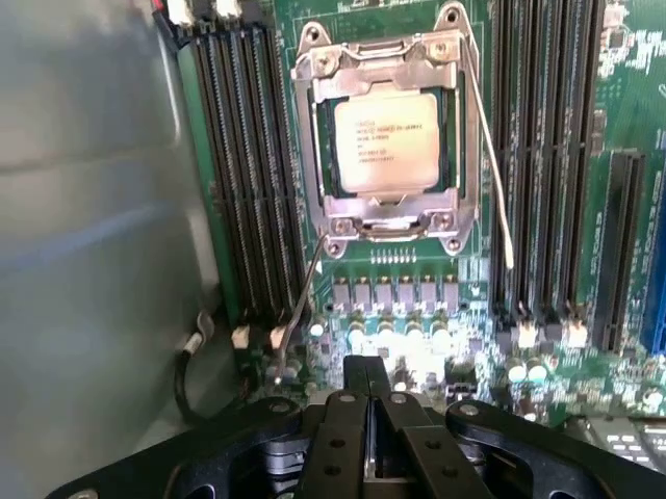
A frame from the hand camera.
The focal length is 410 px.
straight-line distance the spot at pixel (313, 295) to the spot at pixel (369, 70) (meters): 0.108
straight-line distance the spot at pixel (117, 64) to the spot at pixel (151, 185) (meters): 0.046
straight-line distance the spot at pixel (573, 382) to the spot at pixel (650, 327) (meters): 0.043
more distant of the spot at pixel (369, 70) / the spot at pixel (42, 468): spot at pixel (369, 70)
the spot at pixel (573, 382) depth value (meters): 0.202
